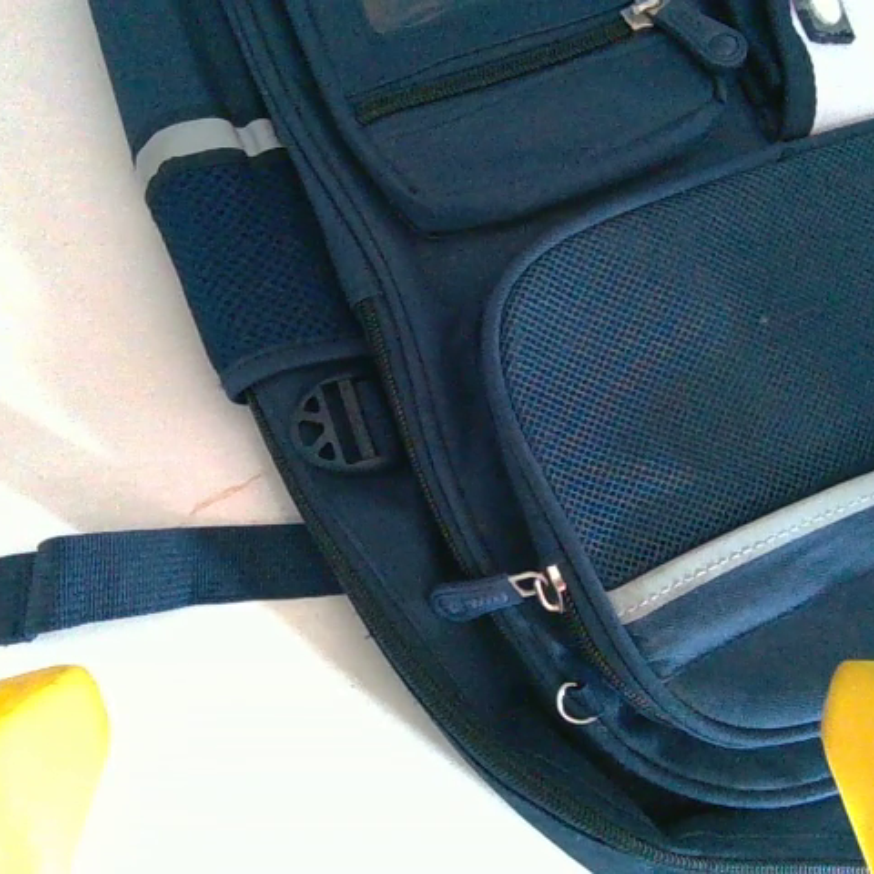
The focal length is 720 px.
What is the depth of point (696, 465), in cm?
19.7
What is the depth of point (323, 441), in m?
0.198
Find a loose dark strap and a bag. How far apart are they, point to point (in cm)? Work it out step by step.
Loose dark strap: pixel (141, 579), depth ≈ 20.9 cm
Bag: pixel (741, 365), depth ≈ 20.7 cm
Gap in the image plane ≈ 18.6 cm
Depth gap = 20.9 - 20.7 = 0.2 cm
Distance = sqrt(gap in the image plane^2 + depth gap^2) = sqrt(18.6^2 + 0.2^2) = 18.6 cm
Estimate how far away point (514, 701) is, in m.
0.205
